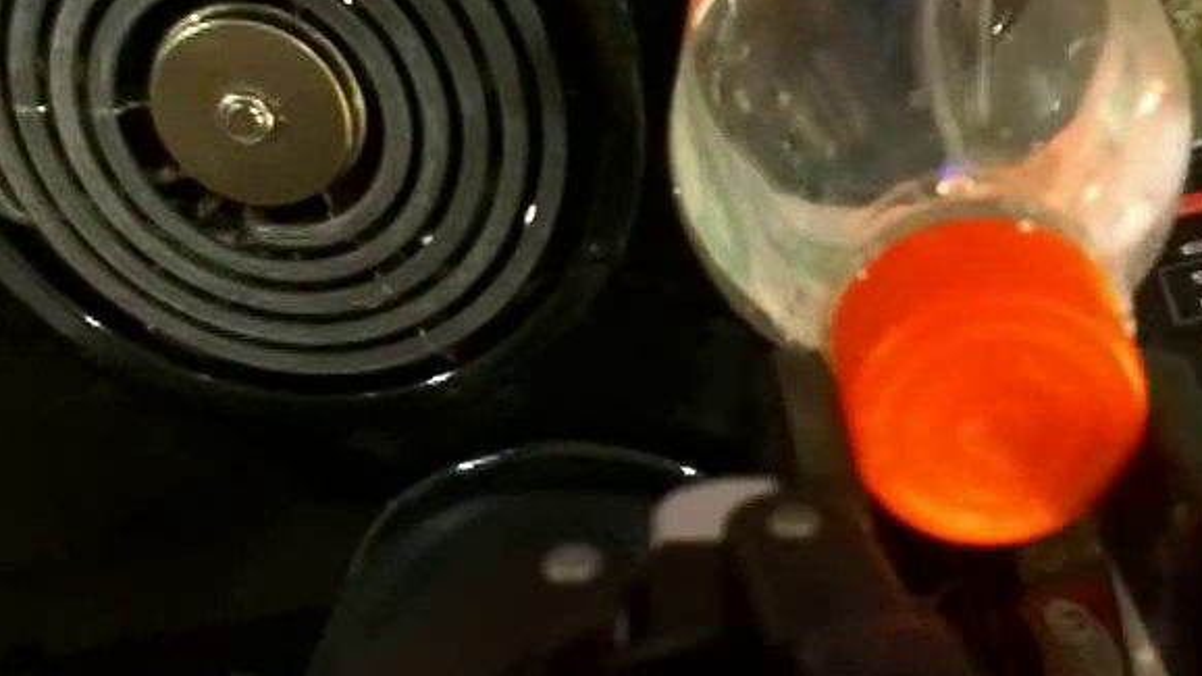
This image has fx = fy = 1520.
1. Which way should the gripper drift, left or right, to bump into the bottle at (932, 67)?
right
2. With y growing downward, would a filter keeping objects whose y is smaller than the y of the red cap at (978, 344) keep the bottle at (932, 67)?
yes
